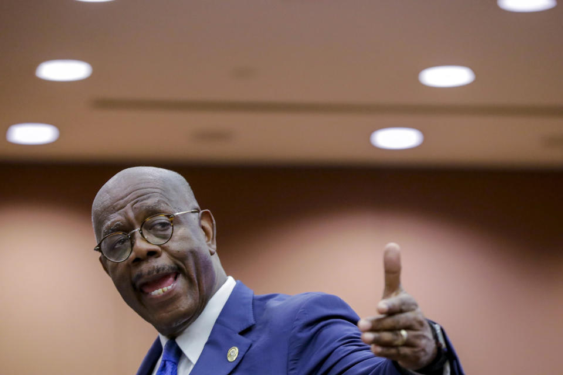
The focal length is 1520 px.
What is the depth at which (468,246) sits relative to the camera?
11766 mm

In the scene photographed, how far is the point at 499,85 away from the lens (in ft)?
29.2

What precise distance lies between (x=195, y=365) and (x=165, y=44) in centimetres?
433

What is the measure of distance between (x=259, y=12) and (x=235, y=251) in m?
4.58

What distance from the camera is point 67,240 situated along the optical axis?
11.2 m

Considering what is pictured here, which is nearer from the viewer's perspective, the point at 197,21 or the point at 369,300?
the point at 197,21

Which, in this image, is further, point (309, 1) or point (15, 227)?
point (15, 227)

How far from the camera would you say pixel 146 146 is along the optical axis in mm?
10781

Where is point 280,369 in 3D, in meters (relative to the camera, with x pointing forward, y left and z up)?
(3.18, 0.00, -0.38)

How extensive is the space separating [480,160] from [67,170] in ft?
10.3

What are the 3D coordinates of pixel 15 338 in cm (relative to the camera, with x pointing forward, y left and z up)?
(1080, 189, -107)

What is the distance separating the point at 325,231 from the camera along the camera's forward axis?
11.6 meters

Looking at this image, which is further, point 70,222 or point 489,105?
point 70,222

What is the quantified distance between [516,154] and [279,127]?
2.24 m

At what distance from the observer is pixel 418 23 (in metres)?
7.22

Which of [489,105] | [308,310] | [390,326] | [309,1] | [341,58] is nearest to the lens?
[390,326]

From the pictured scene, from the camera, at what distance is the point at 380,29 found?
24.1 ft

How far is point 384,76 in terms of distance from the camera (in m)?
8.51

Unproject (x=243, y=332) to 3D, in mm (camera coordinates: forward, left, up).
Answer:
(3490, 87, -334)

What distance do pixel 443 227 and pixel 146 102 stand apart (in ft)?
11.3

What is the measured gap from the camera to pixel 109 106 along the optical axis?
30.6ft

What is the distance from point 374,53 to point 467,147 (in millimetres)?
3352

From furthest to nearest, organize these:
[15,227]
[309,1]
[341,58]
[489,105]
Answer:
[15,227]
[489,105]
[341,58]
[309,1]
